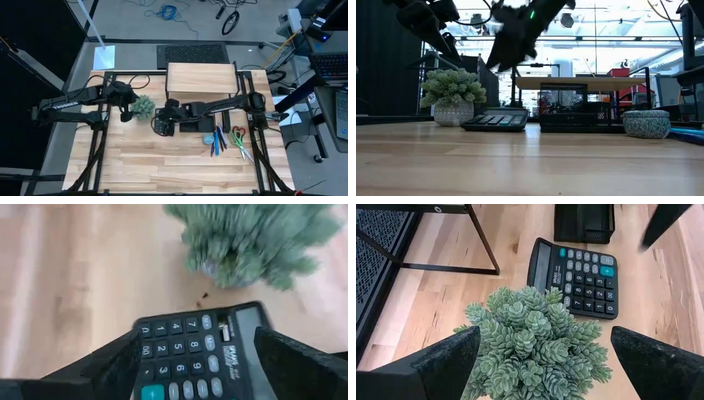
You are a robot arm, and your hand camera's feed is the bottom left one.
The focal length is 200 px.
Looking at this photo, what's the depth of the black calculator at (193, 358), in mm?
About 206 mm
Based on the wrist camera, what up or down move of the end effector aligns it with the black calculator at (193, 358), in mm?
73 mm down
